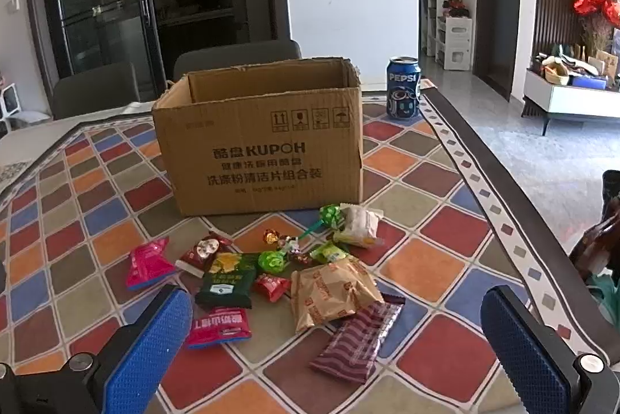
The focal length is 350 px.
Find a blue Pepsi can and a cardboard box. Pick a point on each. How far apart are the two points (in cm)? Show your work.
Blue Pepsi can: at (402, 67), depth ~ 59.6 cm
Cardboard box: at (259, 137), depth ~ 36.5 cm
Difference in the image plane ~ 25.2 cm
Depth difference = 59.6 - 36.5 = 23.1 cm
Distance = sqrt(difference in the image plane**2 + depth difference**2) = sqrt(25.2**2 + 23.1**2) = 34.2 cm
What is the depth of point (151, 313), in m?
0.085
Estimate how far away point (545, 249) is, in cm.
34.0
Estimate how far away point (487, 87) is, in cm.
308.2
